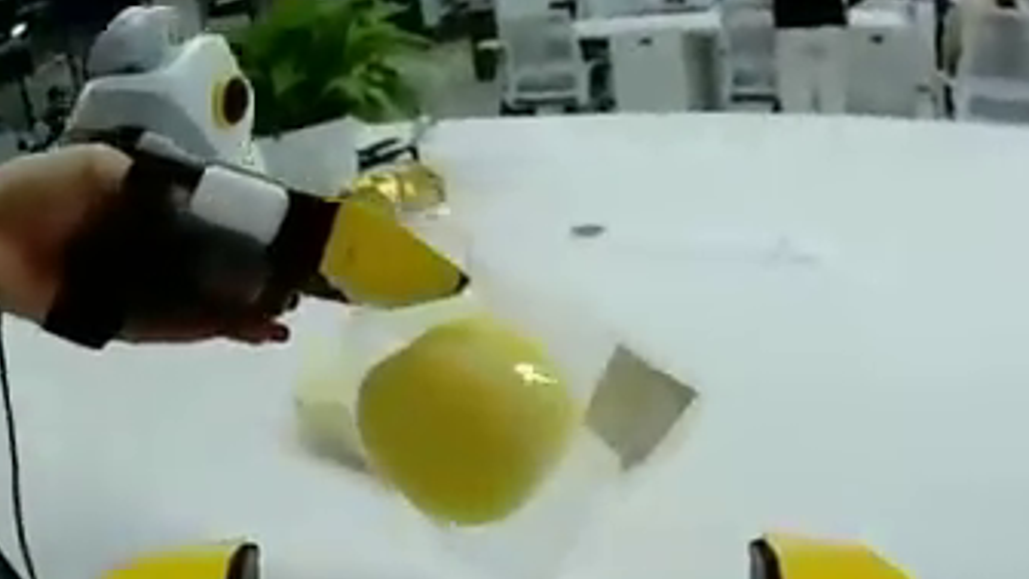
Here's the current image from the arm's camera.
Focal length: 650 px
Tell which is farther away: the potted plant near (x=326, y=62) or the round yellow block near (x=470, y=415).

the potted plant

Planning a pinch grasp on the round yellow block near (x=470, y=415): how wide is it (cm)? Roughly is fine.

7 cm

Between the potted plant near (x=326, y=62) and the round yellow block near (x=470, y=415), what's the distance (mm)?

756 mm

